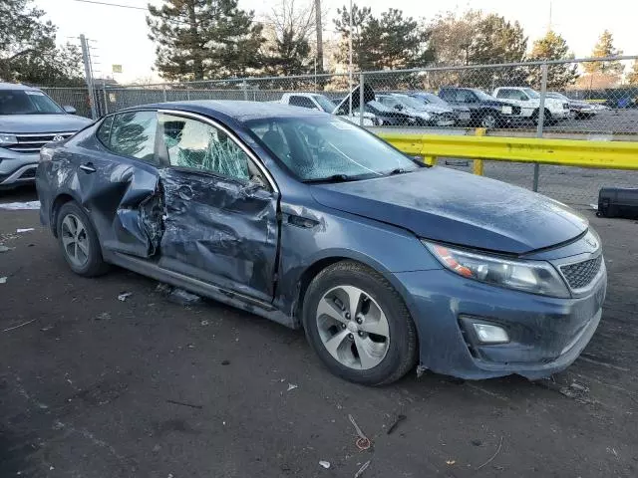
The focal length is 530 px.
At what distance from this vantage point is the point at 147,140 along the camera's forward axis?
416 centimetres

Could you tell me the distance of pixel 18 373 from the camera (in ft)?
10.5

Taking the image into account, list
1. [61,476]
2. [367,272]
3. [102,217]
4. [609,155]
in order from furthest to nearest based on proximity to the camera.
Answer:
[609,155]
[102,217]
[367,272]
[61,476]

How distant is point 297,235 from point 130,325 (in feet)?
5.25

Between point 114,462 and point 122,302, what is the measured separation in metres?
2.04

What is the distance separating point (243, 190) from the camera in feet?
11.0

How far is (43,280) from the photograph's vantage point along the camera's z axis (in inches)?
189

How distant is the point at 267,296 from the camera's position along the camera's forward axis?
3.34 m

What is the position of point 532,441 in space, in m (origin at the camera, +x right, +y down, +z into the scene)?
(1.03, 0.98, 2.55)

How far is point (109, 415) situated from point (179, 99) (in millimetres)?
14135

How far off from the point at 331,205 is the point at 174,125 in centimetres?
161

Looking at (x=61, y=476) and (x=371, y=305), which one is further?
(x=371, y=305)

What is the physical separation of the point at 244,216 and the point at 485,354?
65.2 inches

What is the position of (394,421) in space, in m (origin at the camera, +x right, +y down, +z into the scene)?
(0.39, 0.94, 2.71)

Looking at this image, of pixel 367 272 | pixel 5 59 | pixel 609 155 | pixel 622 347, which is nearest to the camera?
pixel 367 272

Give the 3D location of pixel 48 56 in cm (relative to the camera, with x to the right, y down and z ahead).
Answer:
(-1563, -1057, 3048)

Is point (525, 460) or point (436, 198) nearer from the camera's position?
point (525, 460)

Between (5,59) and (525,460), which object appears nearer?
(525,460)

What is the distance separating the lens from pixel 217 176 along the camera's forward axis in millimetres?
3543

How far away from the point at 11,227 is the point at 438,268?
6093 mm

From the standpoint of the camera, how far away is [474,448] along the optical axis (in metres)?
2.51

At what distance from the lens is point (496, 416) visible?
108 inches

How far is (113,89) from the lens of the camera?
16688 millimetres
